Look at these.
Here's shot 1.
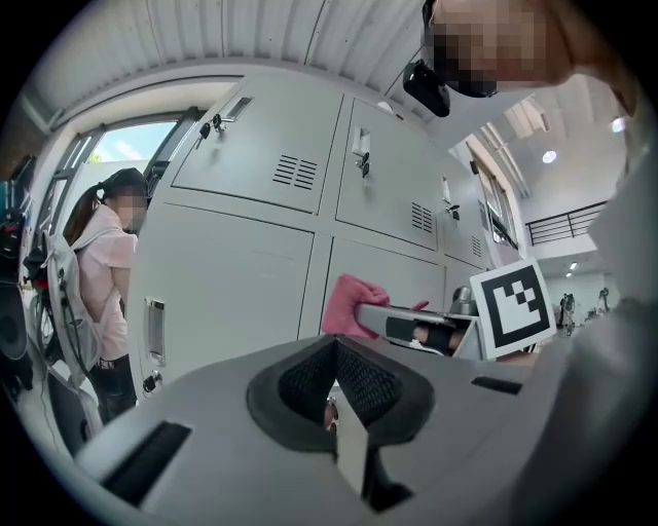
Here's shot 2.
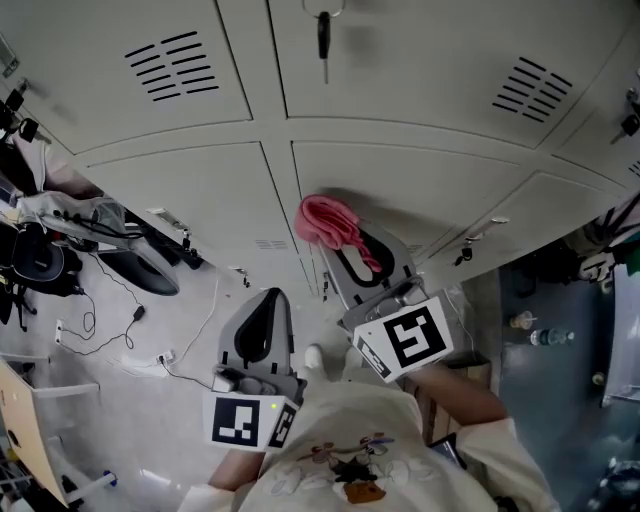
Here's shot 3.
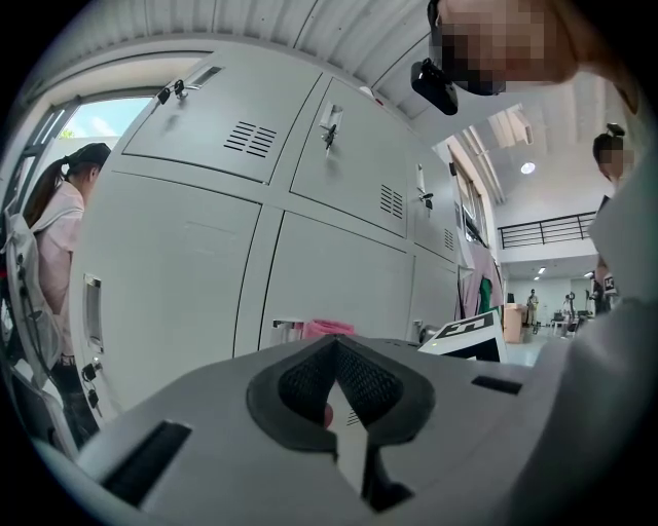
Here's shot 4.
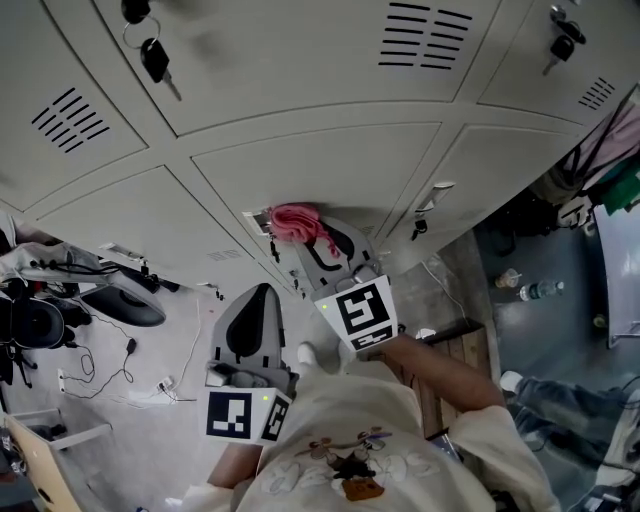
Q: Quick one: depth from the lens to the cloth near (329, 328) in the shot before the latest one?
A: The camera sees the cloth near (329, 328) in the shot before the latest one at a depth of 19.5 cm.
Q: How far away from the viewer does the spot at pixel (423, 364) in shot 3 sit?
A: Along the camera's viewing axis, the spot at pixel (423, 364) in shot 3 is 6.5 cm out.
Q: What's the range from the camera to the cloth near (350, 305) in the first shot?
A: From where the picture was taken, the cloth near (350, 305) in the first shot is about 18.0 cm away.
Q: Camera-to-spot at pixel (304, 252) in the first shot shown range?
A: The distance from the camera to the spot at pixel (304, 252) in the first shot shown is 23.0 cm.
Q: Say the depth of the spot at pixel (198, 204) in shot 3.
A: The depth of the spot at pixel (198, 204) in shot 3 is 15.3 cm.
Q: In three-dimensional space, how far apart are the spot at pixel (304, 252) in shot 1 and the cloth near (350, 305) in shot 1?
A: A straight line from the spot at pixel (304, 252) in shot 1 to the cloth near (350, 305) in shot 1 would be 10.5 cm long.
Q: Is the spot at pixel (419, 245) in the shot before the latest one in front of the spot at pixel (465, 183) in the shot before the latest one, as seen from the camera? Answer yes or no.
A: Yes.
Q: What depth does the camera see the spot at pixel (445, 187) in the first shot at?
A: The image puts the spot at pixel (445, 187) in the first shot at a depth of 38.5 cm.
